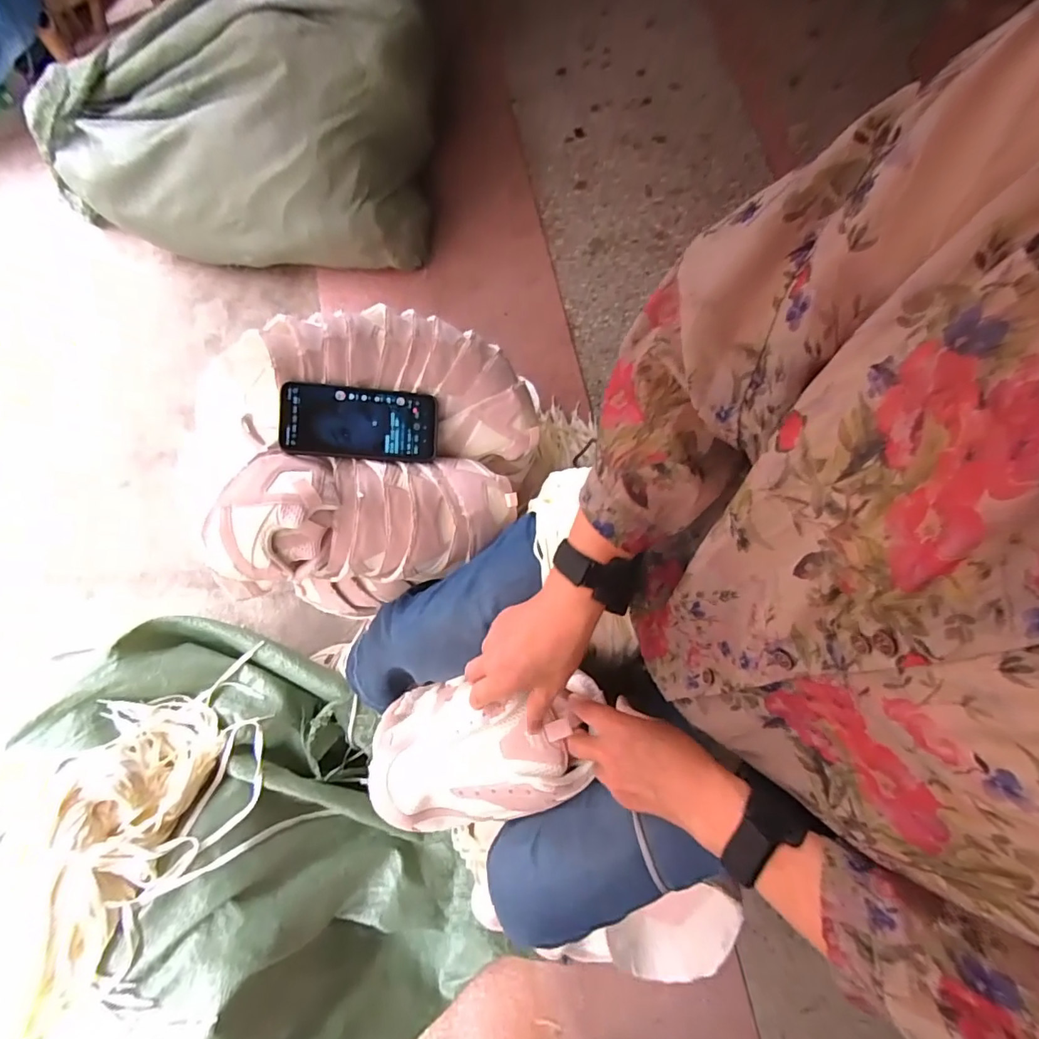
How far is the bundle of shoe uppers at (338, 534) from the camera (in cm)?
55.0
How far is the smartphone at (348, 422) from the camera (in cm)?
55.3
